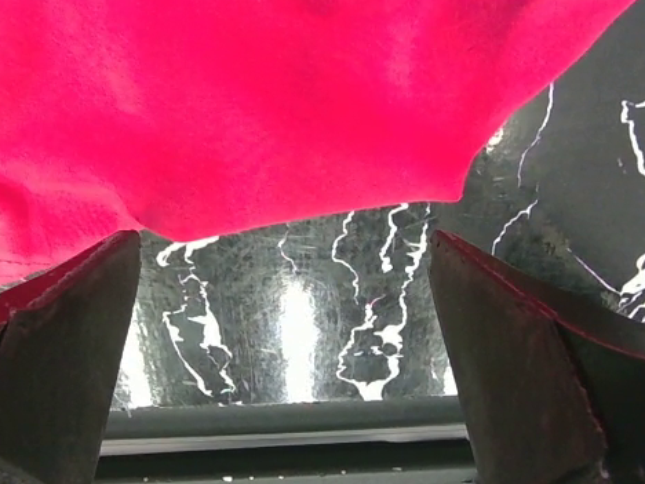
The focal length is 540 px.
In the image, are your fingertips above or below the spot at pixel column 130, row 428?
Above.
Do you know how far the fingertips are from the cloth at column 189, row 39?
About 60 millimeters.
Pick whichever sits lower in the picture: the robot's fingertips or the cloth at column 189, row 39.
The robot's fingertips.
